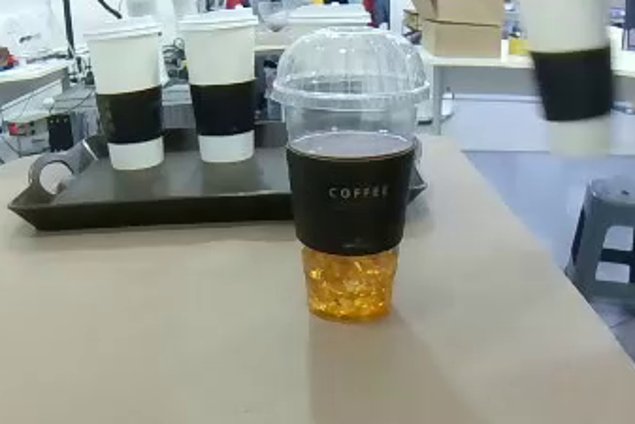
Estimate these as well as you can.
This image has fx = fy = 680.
A gripper closing on the cup @ column 125, row 49 needs an opening of about 7.2cm.
